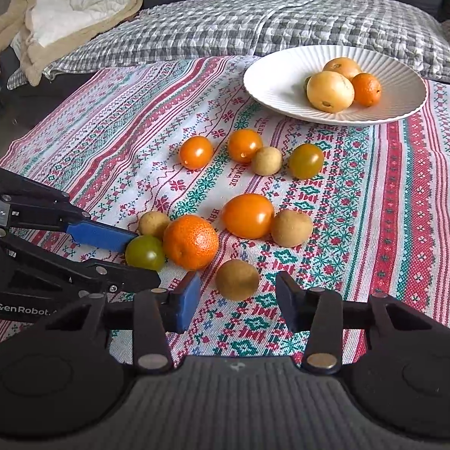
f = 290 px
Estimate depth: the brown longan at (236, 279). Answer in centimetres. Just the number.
16.7
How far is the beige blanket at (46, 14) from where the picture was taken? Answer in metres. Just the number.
0.860
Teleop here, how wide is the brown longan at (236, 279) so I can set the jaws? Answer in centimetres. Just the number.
2.7
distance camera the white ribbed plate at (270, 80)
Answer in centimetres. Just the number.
31.8
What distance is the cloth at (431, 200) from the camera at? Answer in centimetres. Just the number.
20.0
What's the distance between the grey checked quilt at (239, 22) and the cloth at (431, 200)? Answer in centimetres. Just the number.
42.4
